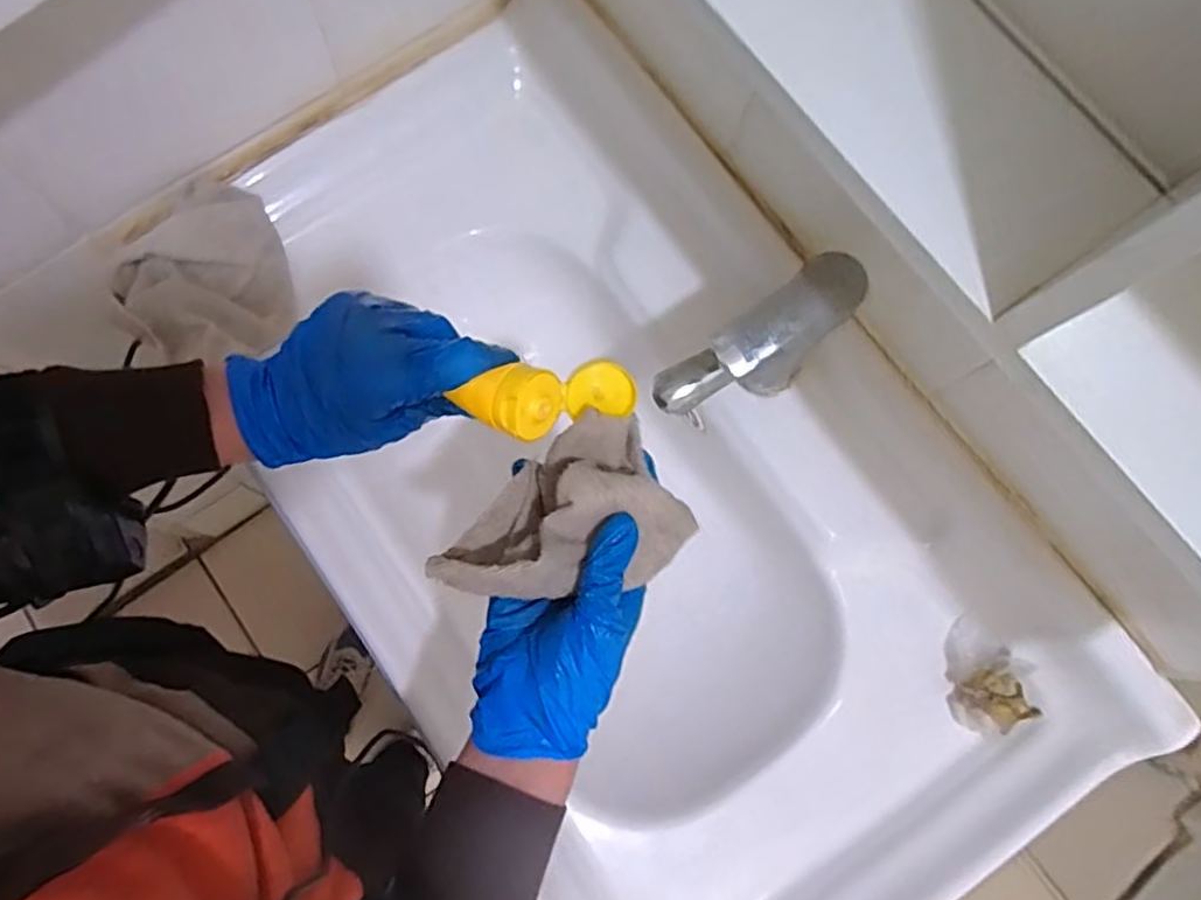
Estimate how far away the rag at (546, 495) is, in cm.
38.2
